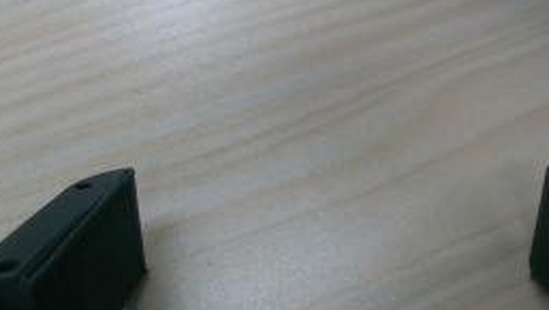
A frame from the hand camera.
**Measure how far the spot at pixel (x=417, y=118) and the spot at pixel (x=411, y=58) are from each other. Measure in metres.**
0.022 m

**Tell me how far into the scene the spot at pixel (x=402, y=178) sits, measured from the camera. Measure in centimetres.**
12.4 cm

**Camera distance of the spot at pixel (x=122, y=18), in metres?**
0.153 m

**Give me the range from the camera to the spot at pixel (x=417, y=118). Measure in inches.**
5.2 in

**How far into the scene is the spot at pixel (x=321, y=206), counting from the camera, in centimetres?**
12.1 cm

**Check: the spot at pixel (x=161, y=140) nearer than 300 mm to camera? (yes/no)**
yes

